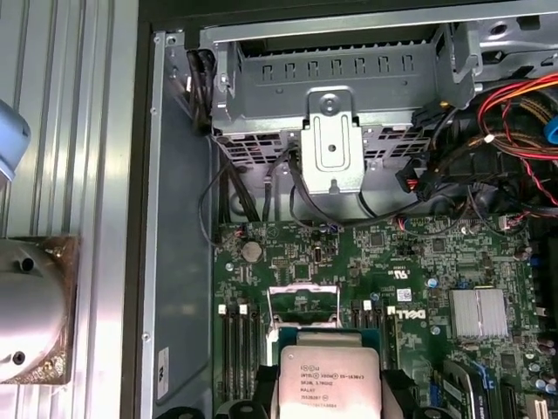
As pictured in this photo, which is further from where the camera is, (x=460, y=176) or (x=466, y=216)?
(x=466, y=216)

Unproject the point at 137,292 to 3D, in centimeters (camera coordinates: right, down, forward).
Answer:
(-5.6, 3.1, 13.7)

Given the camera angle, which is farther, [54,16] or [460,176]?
[54,16]

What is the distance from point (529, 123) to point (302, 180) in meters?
0.11

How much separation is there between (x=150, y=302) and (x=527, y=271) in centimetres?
20.5

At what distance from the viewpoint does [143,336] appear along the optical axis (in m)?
0.14

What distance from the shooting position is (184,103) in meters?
0.17

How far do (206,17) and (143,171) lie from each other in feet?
0.24

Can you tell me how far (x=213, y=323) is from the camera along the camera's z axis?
21.1cm

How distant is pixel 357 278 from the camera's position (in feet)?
0.69

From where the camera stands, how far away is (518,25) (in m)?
0.14

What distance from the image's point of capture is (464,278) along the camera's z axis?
8.06 inches

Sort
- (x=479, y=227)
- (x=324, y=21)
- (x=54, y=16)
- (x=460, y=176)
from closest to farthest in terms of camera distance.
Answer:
(x=324, y=21)
(x=460, y=176)
(x=479, y=227)
(x=54, y=16)

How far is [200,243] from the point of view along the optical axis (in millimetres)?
193

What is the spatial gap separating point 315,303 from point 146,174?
0.12 metres

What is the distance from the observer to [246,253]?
21.4 centimetres

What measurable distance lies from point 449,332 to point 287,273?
102 mm

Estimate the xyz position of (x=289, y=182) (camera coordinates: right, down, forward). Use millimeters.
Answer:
(7, -20, 227)

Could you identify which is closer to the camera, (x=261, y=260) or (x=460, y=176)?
(x=460, y=176)

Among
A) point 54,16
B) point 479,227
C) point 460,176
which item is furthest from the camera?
point 54,16

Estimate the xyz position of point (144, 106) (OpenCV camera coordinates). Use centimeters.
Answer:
(-5.7, -4.6, 14.5)

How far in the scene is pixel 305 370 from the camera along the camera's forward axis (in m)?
0.13
